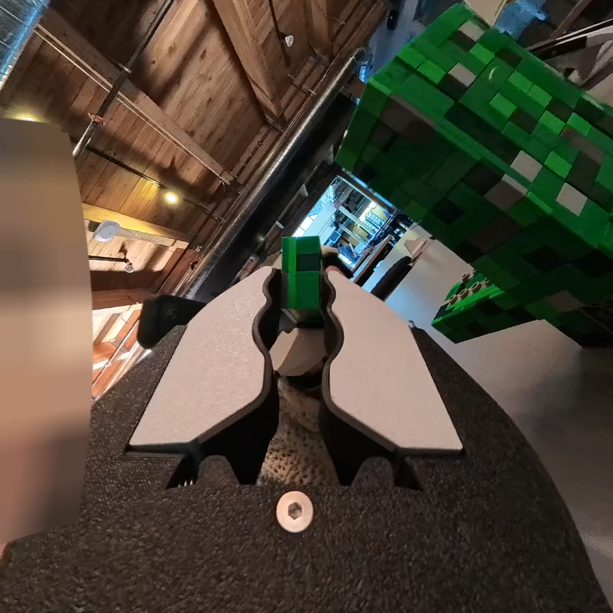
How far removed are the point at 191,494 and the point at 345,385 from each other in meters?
0.039

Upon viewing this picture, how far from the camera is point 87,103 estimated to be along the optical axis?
2.558m

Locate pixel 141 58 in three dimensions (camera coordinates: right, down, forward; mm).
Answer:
(-1504, -2246, 2711)

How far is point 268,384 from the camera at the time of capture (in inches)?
2.99

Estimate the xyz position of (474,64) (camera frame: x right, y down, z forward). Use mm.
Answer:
(55, -80, 102)

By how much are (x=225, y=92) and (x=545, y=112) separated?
4810 mm

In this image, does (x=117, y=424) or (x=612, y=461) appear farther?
(x=612, y=461)

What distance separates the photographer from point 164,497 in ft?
0.168

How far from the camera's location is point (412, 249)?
907 millimetres

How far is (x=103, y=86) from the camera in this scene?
8.445 feet

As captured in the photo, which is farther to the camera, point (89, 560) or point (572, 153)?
point (572, 153)

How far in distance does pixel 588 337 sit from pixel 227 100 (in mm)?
4912

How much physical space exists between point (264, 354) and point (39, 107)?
3.376 metres

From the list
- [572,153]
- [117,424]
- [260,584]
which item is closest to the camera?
[260,584]

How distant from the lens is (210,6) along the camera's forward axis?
292.4cm

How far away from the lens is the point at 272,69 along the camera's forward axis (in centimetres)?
435.2

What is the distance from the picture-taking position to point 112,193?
3.482m

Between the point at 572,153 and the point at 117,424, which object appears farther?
the point at 572,153

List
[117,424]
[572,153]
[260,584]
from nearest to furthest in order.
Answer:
1. [260,584]
2. [117,424]
3. [572,153]

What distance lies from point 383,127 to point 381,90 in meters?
0.010

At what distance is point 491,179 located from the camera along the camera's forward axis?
3.58 inches

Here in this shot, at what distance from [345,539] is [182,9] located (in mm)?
3990

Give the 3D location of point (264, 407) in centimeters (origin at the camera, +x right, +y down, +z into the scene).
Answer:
(-1.0, 2.3, 7.2)
